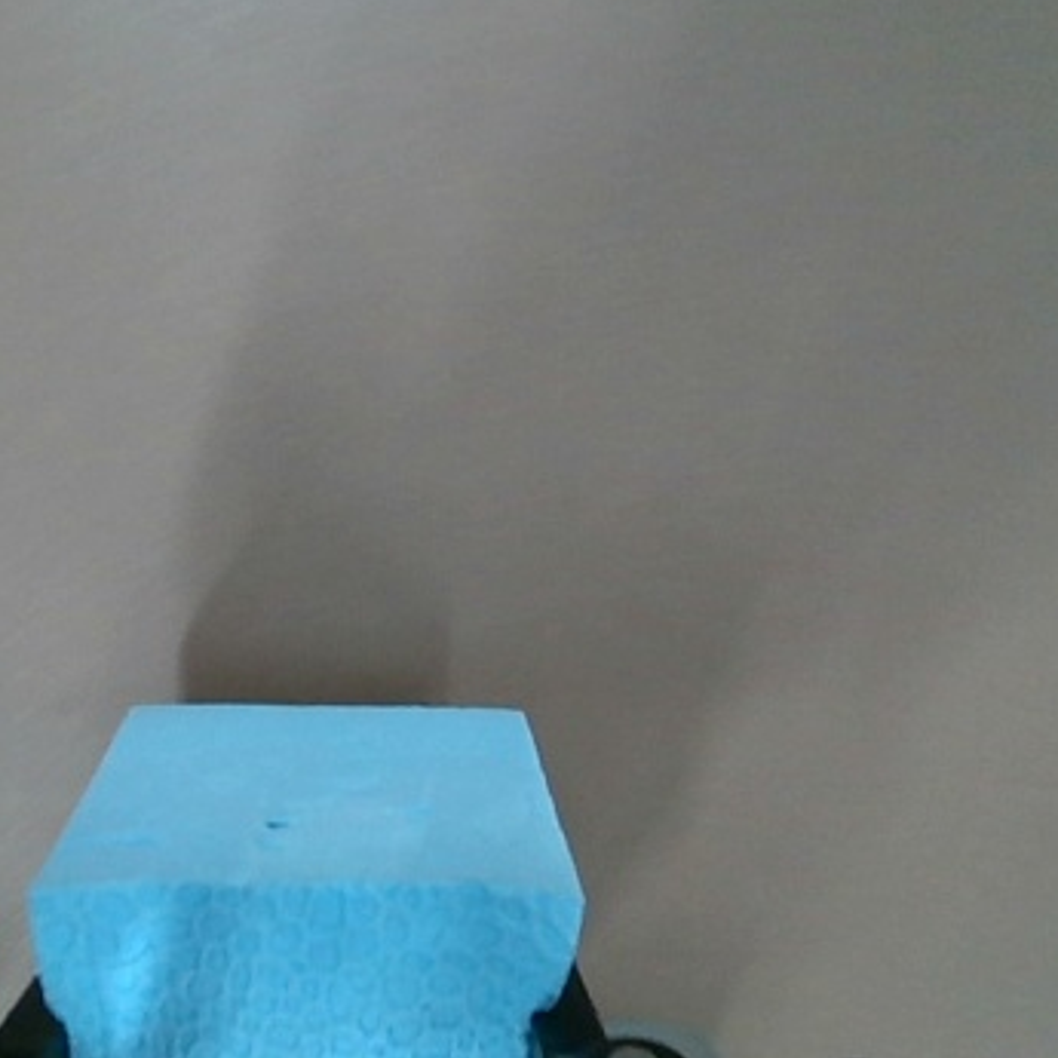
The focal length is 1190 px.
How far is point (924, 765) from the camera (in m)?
0.194
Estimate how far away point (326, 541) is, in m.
0.187
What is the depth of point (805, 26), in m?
0.174
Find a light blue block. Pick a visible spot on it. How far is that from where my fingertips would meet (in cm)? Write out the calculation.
Where the fingertips would meet: pixel (315, 958), depth: about 16.4 cm
Light blue block: pixel (308, 912), depth: about 12.9 cm
Forward = object depth - fingertip depth = 12.9 - 16.4 = -3.5 cm
Right of the fingertips: about 0.2 cm
Down from the fingertips: about -1.8 cm
Total distance = sqrt(forward^2 + right^2 + down^2) = sqrt((-3.5)^2 + 0.2^2 + (-1.8)^2) = 3.9 cm
